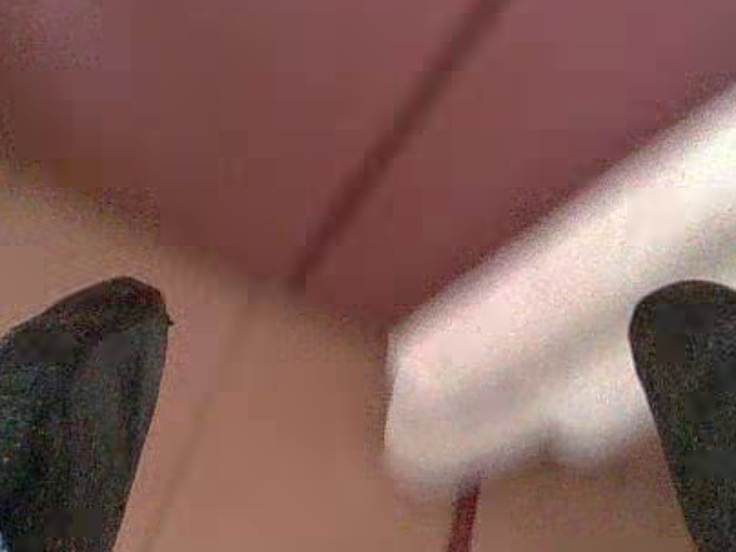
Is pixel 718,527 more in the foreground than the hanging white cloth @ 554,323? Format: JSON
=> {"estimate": true}
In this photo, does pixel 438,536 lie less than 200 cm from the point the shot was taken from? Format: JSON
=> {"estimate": true}
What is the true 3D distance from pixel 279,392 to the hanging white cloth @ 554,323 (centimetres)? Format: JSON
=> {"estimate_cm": 38.4}
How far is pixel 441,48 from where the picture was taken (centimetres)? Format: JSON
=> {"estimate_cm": 50.0}
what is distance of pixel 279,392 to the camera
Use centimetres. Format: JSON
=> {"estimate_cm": 82.8}
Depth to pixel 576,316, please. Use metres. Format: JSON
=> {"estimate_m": 0.531}
